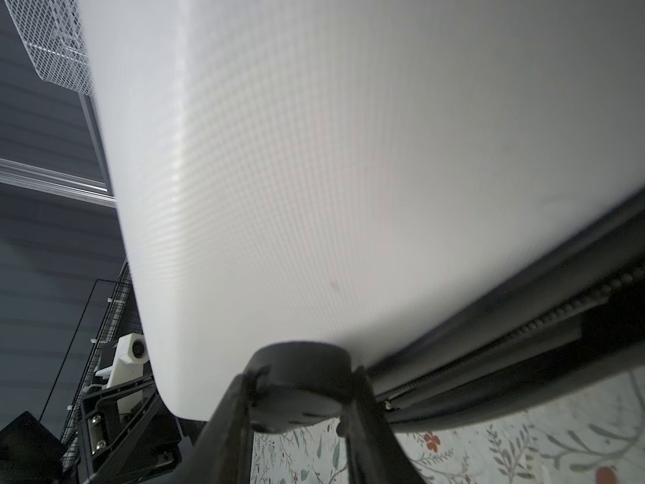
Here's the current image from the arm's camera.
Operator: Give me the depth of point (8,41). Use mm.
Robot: 412 millimetres
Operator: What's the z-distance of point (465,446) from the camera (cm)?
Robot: 20 centimetres
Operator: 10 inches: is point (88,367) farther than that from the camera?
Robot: yep
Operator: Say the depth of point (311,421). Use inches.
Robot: 4 inches
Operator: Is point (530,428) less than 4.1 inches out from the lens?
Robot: nope
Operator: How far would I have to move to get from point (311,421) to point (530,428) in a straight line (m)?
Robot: 0.15 metres
